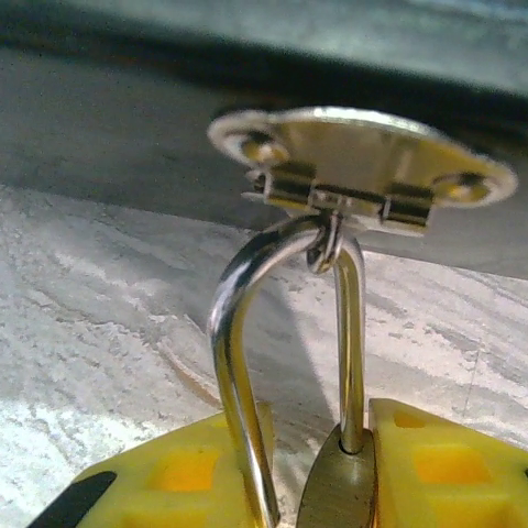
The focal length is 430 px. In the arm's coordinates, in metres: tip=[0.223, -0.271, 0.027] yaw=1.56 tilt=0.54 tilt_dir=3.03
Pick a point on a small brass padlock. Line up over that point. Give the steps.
Small brass padlock: pixel (339, 492)
Going straight down, the gripper lands at: (311, 411)
Error right in the picture ≈ 0.004 m
Error up in the picture ≈ -0.009 m
Picture right, in the arm's axes = (cos(yaw), sin(yaw)) = (cos(1.56), sin(1.56)) = (0.011, 1.000)
Picture up, in the arm's axes = (-sin(yaw), cos(yaw)) = (-1.000, 0.011)
Move = error right × picture right + error up × picture up = 0.004 × (0.011, 1.000) + (-0.009) × (-1.000, 0.011) = (0.009, 0.004) m
New position = tip + move = (0.223, -0.271) + (0.009, 0.004) = (0.232, -0.267) m
Distance to move = √(0.009² + 0.004²) = 0.010 m
Lined up before the move (within 0.02 m)? 0.010 < 0.02, so yes
